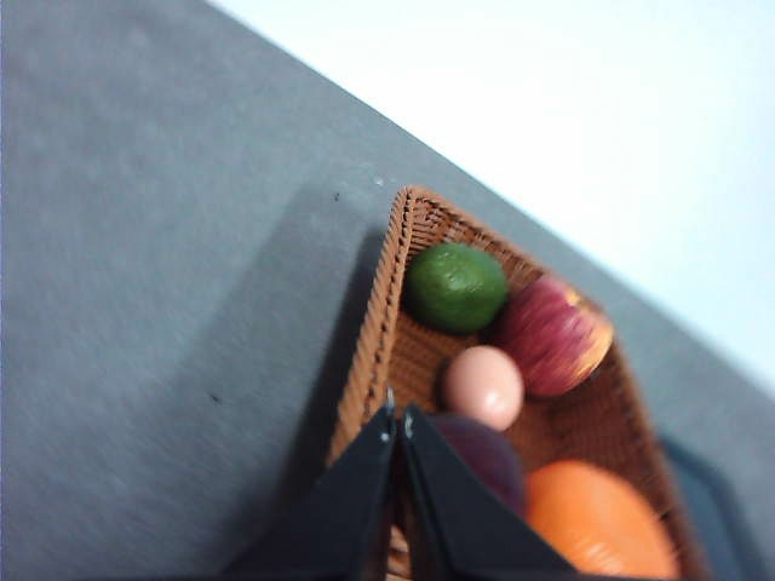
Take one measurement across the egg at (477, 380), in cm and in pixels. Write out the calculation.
Real size ≈ 4.4 cm
Opposite edges: (447, 368), (522, 400)
Size in pixels = √((522 - 447)² + (400 - 368)²) = 82 px
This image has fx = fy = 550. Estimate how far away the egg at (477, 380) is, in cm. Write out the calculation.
Distance from the camera = focal length × real size / size in pixels = 550 × 4.4 / 82 = 29.5 cm
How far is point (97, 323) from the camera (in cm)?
24.1
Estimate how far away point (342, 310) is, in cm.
34.9
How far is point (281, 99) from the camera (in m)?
0.546
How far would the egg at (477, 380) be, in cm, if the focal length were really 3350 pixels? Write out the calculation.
Distance from the camera = focal length × real size / size in pixels = 3350 × 4.4 / 82 = 179.8 cm
